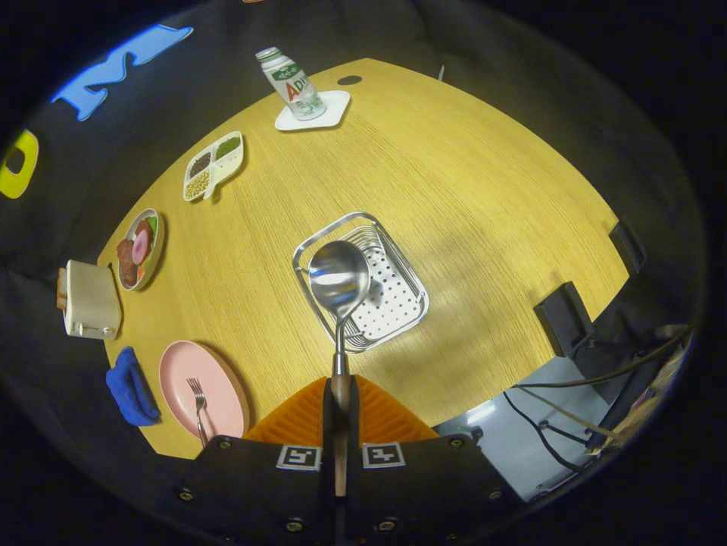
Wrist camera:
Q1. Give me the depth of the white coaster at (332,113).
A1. Around 37.6 centimetres.

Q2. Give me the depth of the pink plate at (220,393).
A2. Around 27.3 centimetres.

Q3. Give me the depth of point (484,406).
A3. Around 79.6 centimetres.

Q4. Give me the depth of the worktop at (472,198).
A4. Around 28.6 centimetres.

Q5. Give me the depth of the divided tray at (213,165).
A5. Around 39.7 centimetres.

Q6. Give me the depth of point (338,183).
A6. Around 33.3 centimetres.

